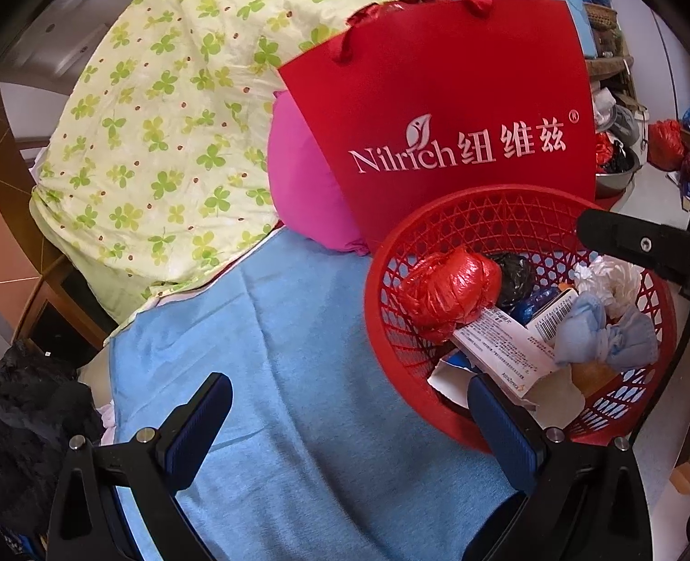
Question: Tell me which of the blue towel near (303,347) and the spot at pixel (320,432) sits nearer to the lens. Return JSON.
Answer: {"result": "spot at pixel (320,432)"}

Question: Please tell me the depth of the spot at pixel (254,327) as seen from the camera. (in millimetres) Return JSON.
Answer: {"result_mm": 465}

Question: Tell me the distance from the camera to the spot at pixel (283,85). (in millimetres) Return JSON.
Answer: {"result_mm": 594}

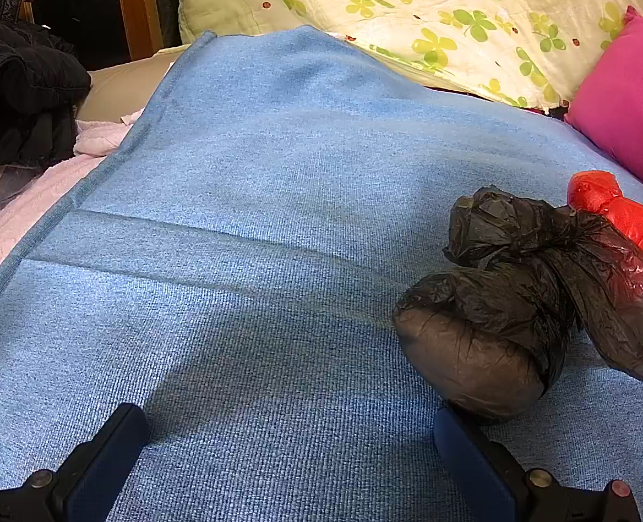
Question: Tell me which of the knotted black bag near (526,290) and the blue blanket near (267,241) sits nearer to the lens. Return JSON.
Answer: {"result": "knotted black bag"}

Question: Please tell me the depth of the spot at pixel (70,188) as seen from the camera. (in millimetres) Return JSON.
Answer: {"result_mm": 226}

Question: Tell me the distance from the camera to the spot at pixel (245,365). (in millimetres) Return JSON.
Answer: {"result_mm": 113}

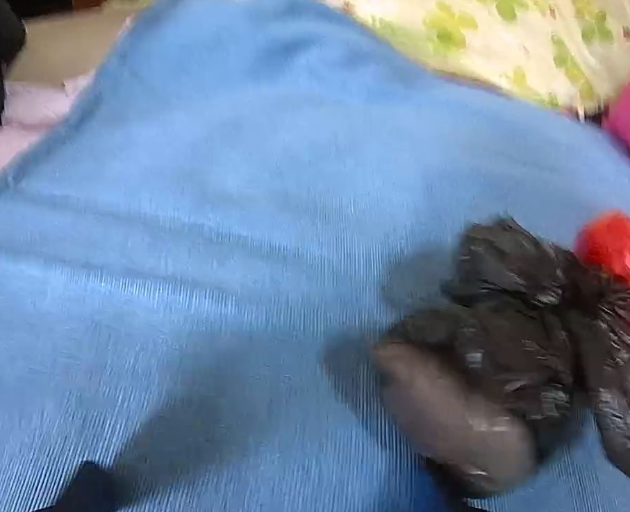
Question: Tell me which of the blue blanket near (204,265) and the spot at pixel (347,237) sits nearer to the lens. Return JSON.
Answer: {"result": "blue blanket near (204,265)"}

Question: Please tell me the depth of the spot at pixel (51,325) as seen from the camera. (in millimetres) Return JSON.
Answer: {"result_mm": 138}

Question: Tell me the distance from the camera to the crumpled black plastic bag near (531,341). (in millimetres) Return JSON.
Answer: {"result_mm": 109}

